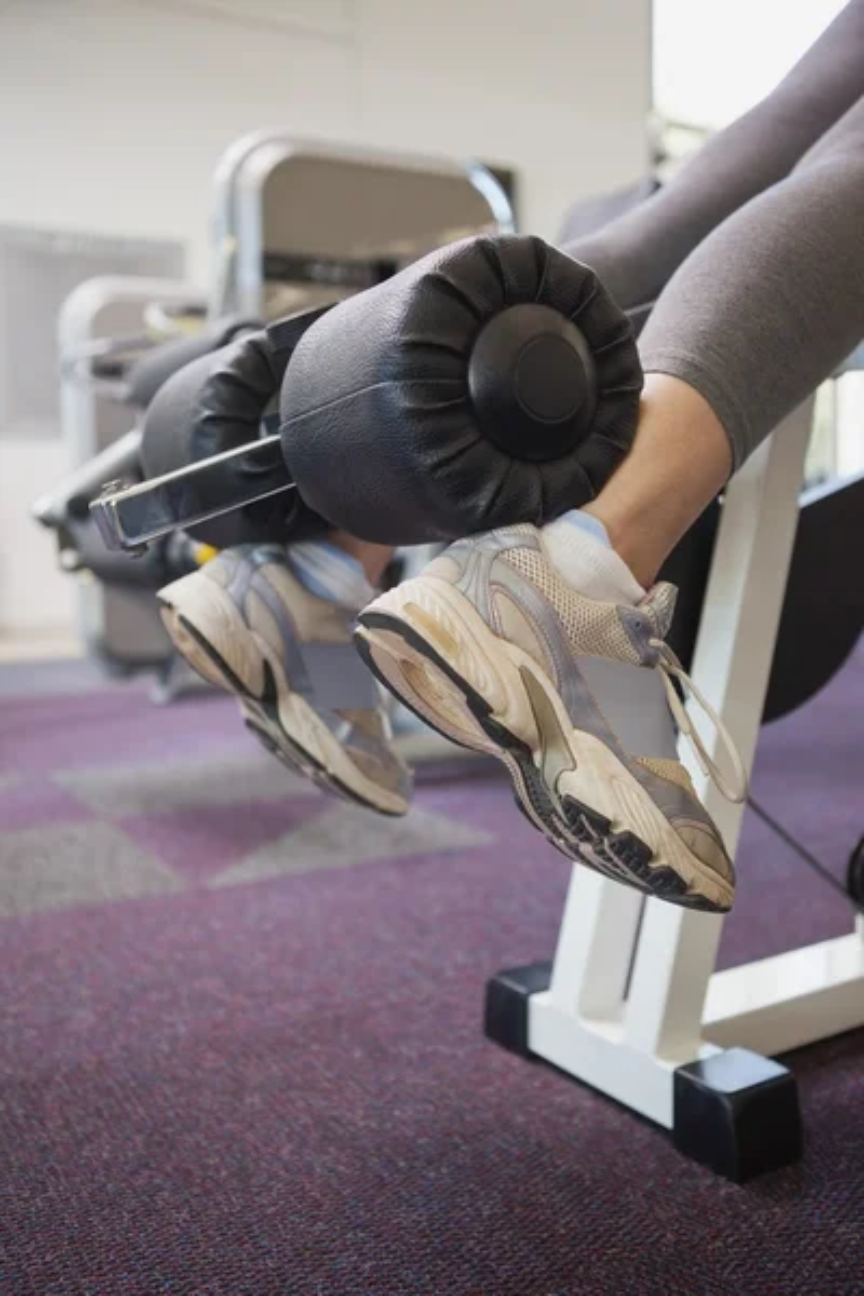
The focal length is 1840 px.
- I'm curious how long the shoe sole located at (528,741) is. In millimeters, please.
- I'd guess 240mm.
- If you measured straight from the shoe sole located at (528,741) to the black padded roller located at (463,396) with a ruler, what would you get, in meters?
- It's about 0.185m.
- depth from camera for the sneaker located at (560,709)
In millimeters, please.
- 953mm, roughly.
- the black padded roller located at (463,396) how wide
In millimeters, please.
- Approximately 147mm.
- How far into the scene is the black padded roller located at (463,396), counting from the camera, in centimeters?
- It's roughly 96.9cm from the lens.
